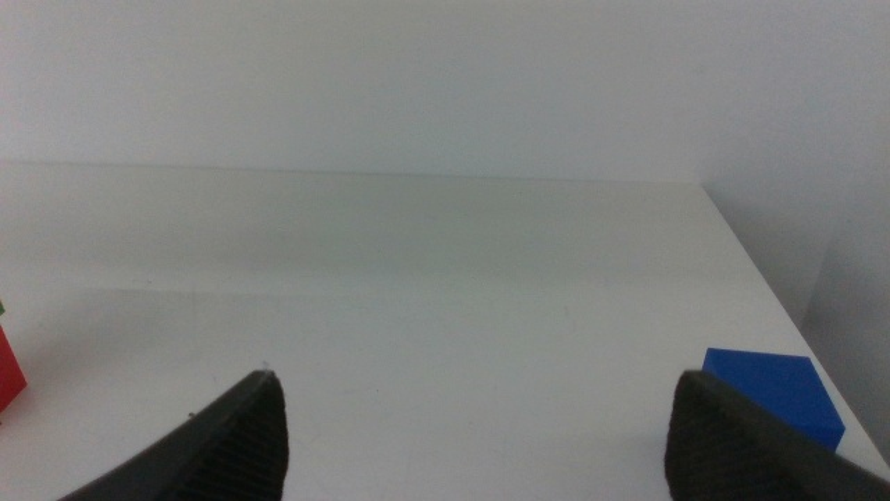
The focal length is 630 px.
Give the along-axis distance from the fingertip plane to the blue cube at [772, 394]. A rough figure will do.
about 14 centimeters
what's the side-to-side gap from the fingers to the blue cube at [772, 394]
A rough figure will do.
right: 14 centimeters
